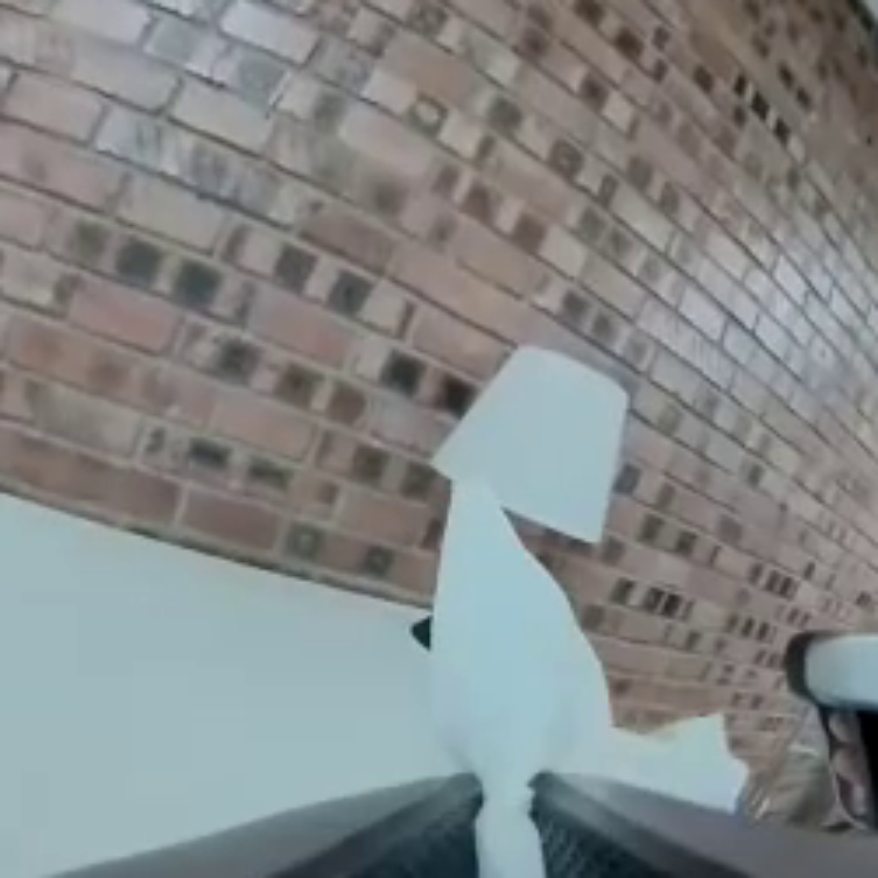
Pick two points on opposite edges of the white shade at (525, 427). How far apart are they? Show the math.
Real size ≈ 17.2 cm
Endpoints: (474, 402), (615, 472)
Size in pixels = √((615 - 474)² + (472 - 402)²) = 157 px
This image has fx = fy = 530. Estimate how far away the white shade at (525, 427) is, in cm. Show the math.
Depth = focal length · real size / size in pixels = 530 · 17.2 / 157 = 58.1 cm
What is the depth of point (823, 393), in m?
1.014
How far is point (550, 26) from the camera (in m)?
0.577
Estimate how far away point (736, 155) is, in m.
0.755
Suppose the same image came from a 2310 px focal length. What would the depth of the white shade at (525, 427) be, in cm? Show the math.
Depth = focal length · real size / size in pixels = 2310 · 17.2 / 157 = 253.1 cm
